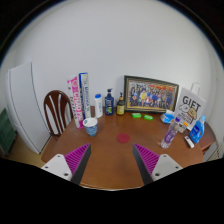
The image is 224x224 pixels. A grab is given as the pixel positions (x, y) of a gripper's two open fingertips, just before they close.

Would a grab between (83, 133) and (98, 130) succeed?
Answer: No

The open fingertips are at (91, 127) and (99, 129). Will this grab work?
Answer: Yes

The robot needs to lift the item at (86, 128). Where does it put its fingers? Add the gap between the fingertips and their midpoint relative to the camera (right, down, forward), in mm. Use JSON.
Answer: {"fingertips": [[83, 129], [97, 127]], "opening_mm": 90, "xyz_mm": [-135, 104, 526]}

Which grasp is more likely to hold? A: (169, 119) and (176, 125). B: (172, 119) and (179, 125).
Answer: B

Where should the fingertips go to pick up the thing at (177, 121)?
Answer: [[171, 119], [180, 124]]

